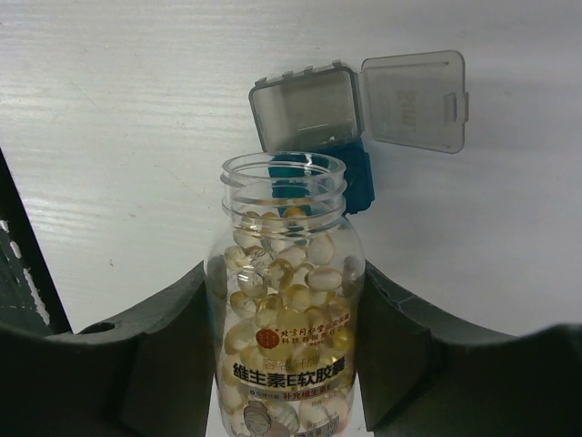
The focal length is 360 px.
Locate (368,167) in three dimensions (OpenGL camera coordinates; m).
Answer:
(0.029, 0.020, -0.134)

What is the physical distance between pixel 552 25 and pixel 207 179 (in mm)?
148

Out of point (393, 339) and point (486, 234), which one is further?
point (486, 234)

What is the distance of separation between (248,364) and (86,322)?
0.183m

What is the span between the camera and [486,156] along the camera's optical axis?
0.487 ft

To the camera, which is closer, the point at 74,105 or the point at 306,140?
the point at 306,140

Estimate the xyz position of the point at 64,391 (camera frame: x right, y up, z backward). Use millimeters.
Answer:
(-31, -23, -48)

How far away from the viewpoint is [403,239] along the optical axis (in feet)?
0.569

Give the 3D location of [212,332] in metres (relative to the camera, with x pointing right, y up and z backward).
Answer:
(-0.025, -0.036, -0.114)

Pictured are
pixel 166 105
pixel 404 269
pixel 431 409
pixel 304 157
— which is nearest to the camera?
pixel 431 409

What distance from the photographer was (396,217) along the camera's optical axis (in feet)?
0.550

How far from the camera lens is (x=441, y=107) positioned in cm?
9.5

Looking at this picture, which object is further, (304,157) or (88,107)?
(88,107)

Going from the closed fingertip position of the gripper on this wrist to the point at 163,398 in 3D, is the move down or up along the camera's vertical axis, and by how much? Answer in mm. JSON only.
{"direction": "down", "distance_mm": 21}

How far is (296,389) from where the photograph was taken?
0.105 meters

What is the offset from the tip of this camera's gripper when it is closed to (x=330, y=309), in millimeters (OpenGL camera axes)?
(14, -10, 44)

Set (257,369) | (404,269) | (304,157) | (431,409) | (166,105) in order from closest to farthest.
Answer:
(431,409) < (257,369) < (304,157) < (166,105) < (404,269)

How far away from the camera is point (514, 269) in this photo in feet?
0.571

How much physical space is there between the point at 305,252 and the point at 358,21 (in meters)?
0.089

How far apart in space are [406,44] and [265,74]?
5.5cm

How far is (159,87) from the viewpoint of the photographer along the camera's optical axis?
15.1cm

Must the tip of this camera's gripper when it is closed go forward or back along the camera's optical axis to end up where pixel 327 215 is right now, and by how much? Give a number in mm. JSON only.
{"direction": "back", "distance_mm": 44}

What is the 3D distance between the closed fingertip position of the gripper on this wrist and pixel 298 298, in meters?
0.048

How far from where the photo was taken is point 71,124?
165 mm

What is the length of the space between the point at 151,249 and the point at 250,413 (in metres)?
0.118

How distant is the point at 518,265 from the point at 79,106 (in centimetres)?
22.1

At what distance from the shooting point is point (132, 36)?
0.143 m
